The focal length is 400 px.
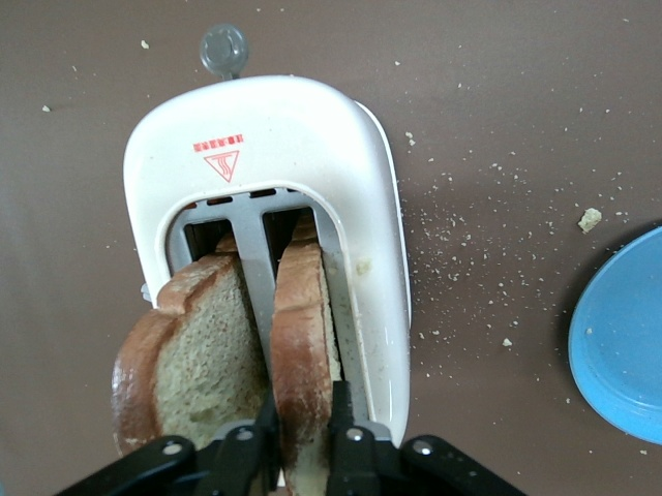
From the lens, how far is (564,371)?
0.352m

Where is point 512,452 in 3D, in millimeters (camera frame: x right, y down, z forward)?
(171, 192, 381)

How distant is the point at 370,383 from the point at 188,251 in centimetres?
11.4

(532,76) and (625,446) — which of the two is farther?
(625,446)

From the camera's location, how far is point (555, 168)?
31.1cm

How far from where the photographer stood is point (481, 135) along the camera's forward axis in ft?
1.027

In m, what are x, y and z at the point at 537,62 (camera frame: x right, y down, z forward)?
(0.150, -0.141, 0.294)

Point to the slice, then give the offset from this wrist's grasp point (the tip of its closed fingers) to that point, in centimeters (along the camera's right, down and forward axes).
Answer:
[302,331], offset (0.0, -3.6, -3.2)

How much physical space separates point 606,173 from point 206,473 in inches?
13.31

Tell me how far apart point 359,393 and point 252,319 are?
0.224 ft

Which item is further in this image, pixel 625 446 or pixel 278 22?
pixel 625 446

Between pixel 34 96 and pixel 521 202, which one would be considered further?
pixel 34 96

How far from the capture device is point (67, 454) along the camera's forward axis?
474mm

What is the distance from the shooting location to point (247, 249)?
198mm

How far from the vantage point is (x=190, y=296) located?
0.169 metres

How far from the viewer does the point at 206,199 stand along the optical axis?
19.1 cm

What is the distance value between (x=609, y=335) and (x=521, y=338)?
6.8 centimetres

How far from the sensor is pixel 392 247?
0.198m
